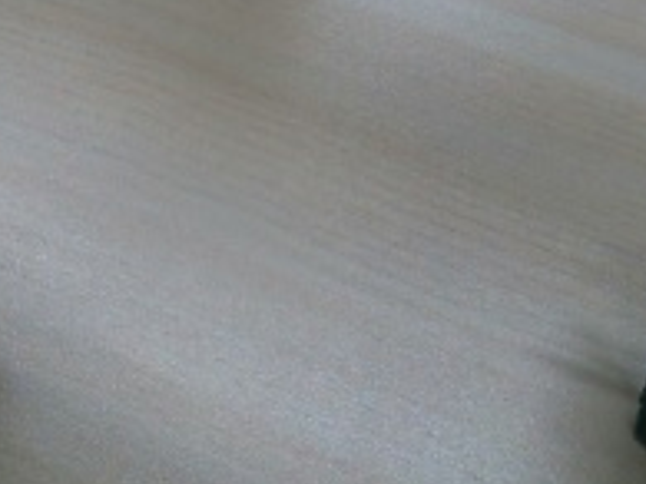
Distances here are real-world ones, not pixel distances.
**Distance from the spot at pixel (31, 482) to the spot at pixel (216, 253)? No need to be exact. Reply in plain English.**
Best guess: 41mm.

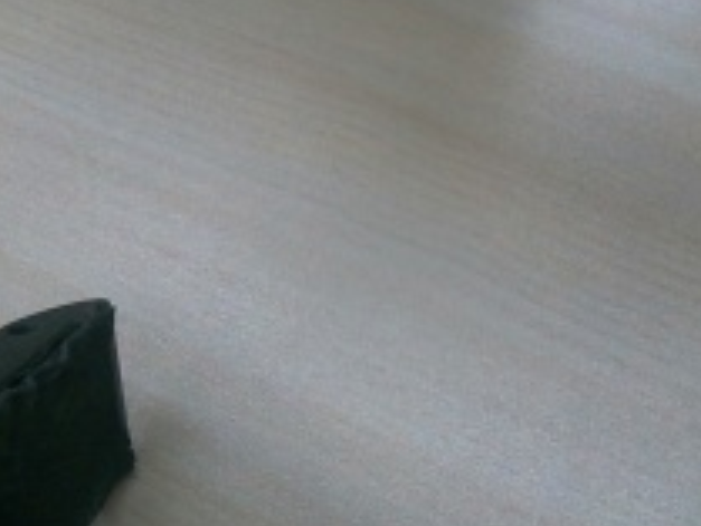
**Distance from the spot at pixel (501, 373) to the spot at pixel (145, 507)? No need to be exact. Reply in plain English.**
Best guess: 52mm.

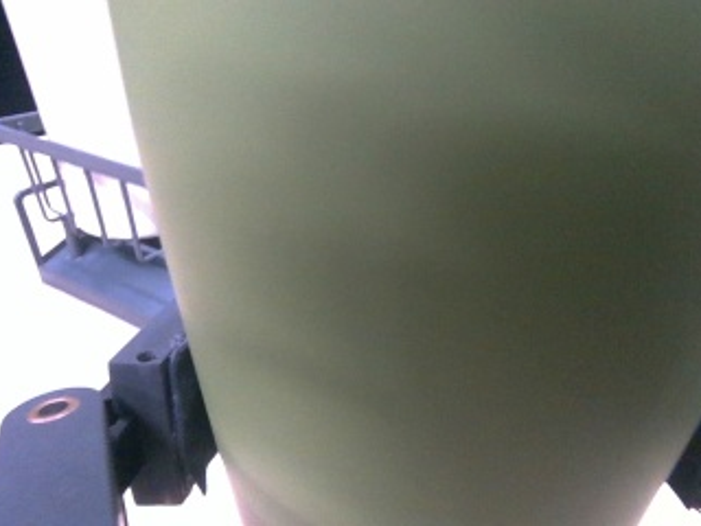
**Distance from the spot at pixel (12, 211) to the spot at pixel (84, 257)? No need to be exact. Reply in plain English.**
Best guess: 147mm.

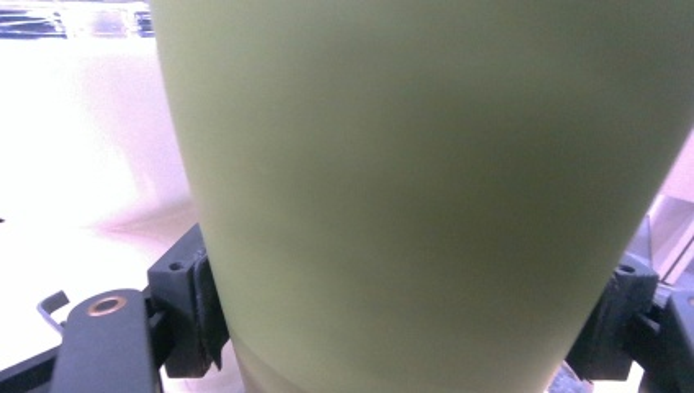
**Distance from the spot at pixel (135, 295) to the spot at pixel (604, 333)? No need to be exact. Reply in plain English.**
Best guess: 91mm.

